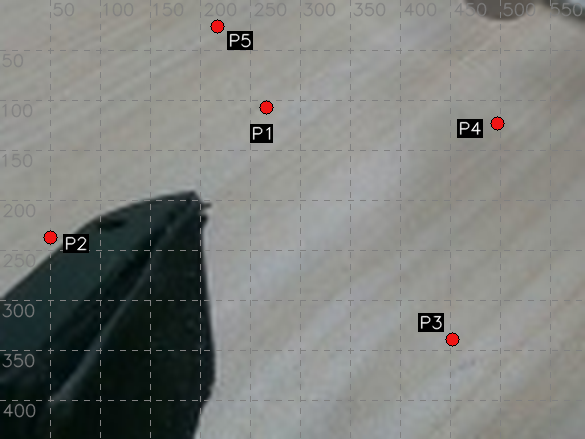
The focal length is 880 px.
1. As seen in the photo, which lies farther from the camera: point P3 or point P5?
point P5
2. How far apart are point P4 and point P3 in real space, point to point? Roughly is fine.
2 inches
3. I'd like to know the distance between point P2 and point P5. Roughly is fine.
2 inches
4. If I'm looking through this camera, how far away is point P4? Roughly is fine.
7 inches
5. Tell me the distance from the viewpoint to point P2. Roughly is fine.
6 inches
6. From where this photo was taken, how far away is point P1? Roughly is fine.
7 inches
